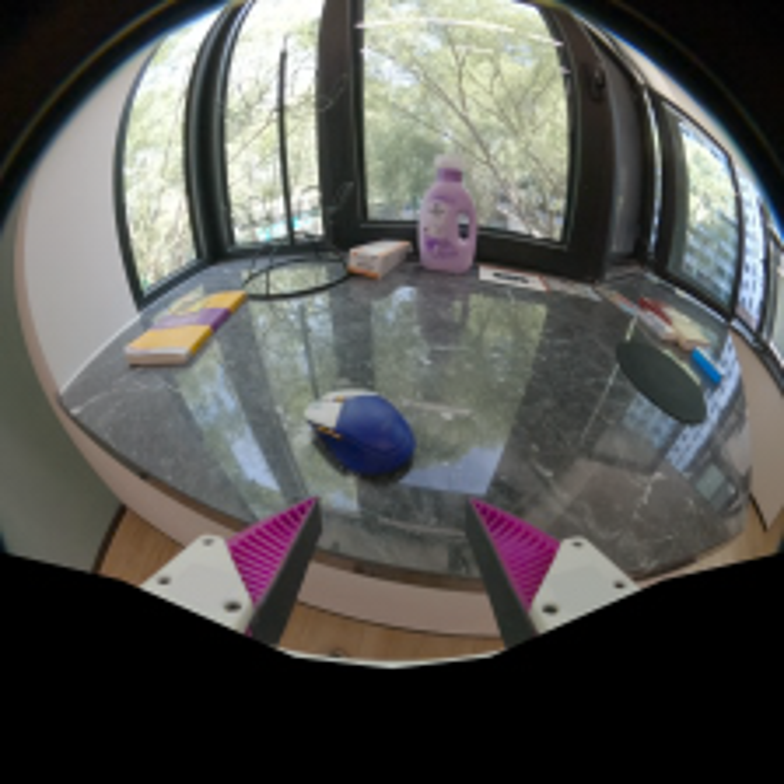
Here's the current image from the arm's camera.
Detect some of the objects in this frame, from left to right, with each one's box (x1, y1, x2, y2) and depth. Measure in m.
1. yellow and purple book: [126, 326, 214, 364], 0.395 m
2. black wire stand: [245, 182, 354, 301], 0.736 m
3. blue computer mouse: [304, 388, 416, 476], 0.241 m
4. small white orange box: [346, 242, 410, 280], 0.581 m
5. purple detergent bottle: [420, 154, 476, 273], 0.550 m
6. white card: [480, 266, 546, 290], 0.632 m

